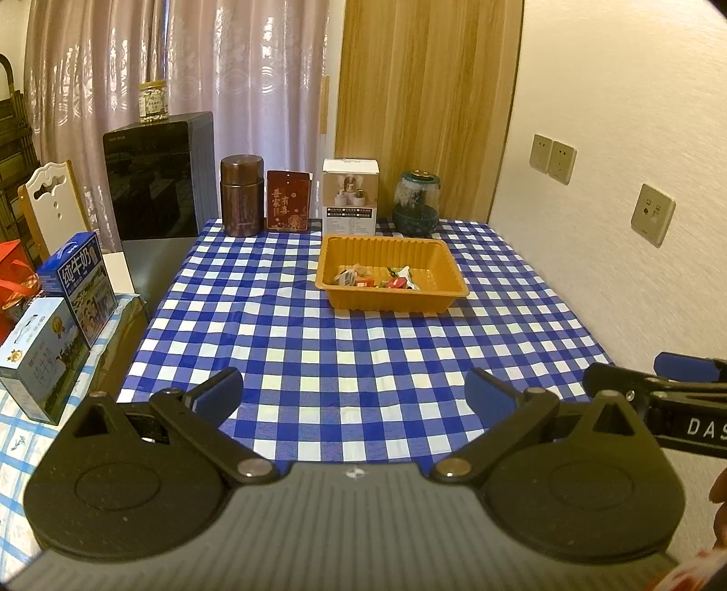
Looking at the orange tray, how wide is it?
Approx. 27.6 cm.

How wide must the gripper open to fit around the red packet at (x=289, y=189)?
Approx. 10.7 cm.

